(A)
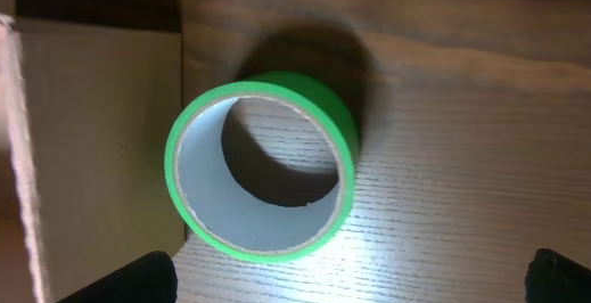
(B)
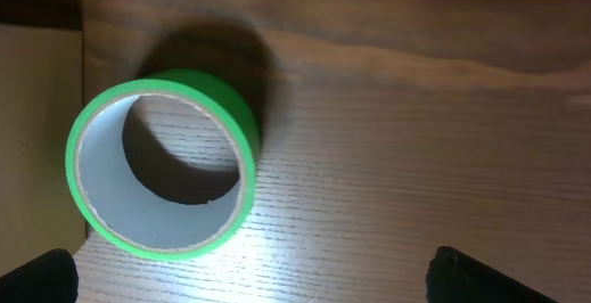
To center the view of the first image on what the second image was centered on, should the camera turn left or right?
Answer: right
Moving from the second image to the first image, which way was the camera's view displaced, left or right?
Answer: left
